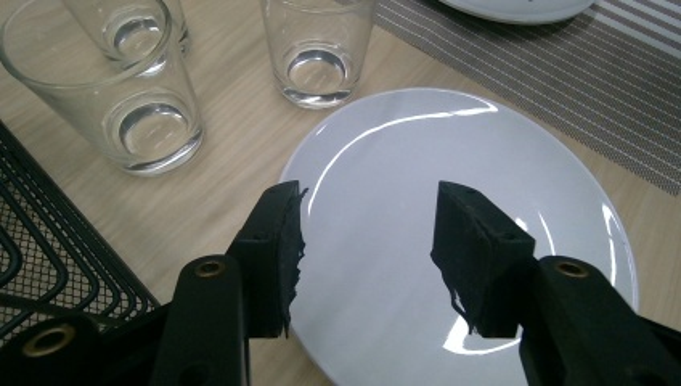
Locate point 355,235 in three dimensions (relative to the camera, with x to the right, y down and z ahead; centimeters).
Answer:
(0.9, 2.5, 20.8)

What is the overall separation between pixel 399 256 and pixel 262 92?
156 mm

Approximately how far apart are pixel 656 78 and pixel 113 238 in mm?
432

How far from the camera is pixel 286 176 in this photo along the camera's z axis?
8.04 inches

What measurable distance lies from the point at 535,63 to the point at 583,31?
7.3 cm

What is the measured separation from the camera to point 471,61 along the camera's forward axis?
0.289 metres

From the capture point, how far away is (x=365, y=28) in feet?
0.677

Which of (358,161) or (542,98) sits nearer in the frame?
(358,161)

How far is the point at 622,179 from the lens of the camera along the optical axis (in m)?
0.246

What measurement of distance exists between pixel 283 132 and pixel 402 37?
0.139 m

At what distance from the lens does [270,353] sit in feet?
0.599

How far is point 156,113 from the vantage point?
0.181 m

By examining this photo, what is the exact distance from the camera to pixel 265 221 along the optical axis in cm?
8.3

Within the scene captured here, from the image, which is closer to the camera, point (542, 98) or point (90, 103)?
point (90, 103)

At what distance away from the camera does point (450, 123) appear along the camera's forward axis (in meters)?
0.243

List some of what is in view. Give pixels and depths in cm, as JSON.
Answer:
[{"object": "plate", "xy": [386, 145], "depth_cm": 23.5}]

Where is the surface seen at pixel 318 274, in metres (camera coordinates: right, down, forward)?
(-0.012, 0.044, 0.191)

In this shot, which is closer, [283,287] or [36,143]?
[283,287]
